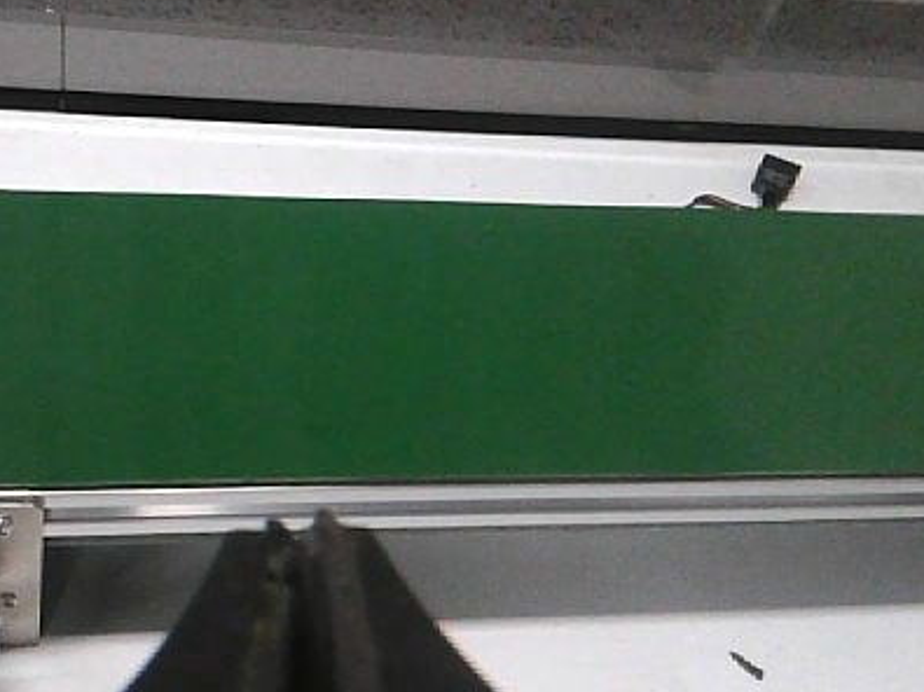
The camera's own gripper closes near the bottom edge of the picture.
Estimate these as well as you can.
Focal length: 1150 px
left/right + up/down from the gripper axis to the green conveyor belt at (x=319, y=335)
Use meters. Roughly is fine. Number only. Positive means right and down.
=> (0.01, 0.07)
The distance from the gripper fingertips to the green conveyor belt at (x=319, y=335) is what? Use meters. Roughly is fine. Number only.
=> 0.29
